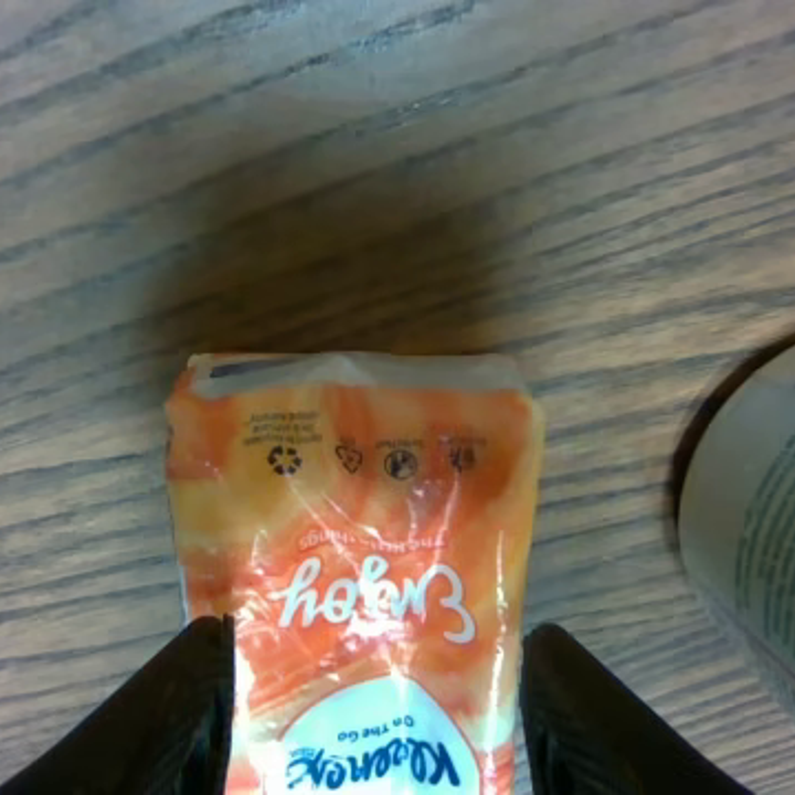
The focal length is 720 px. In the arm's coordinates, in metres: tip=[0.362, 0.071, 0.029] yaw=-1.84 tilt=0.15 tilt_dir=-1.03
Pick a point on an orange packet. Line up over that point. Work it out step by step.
Orange packet: pixel (354, 460)
Going straight down, the gripper lands at: (383, 657)
Error right in the image ≈ -0.004 m
Error up in the image ≈ 0.029 m
Image right, in the arm's axes = (cos(yaw), sin(yaw)) = (cos(-1.84), sin(-1.84)) = (-0.266, -0.964)
Image up, in the arm's axes = (-sin(yaw), cos(yaw)) = (0.964, -0.266)
Move = error right × image right + error up × image up = -0.004 × (-0.266, -0.964) + 0.029 × (0.964, -0.266) = (0.029, -0.004) m
Target = tip + move = (0.362, 0.071) + (0.029, -0.004) = (0.391, 0.067) m
Length of the move = √(0.029² + (-0.004)²) = 0.029 m
Already lined up (within 0.02 m)? 0.029 ≥ 0.02, so no
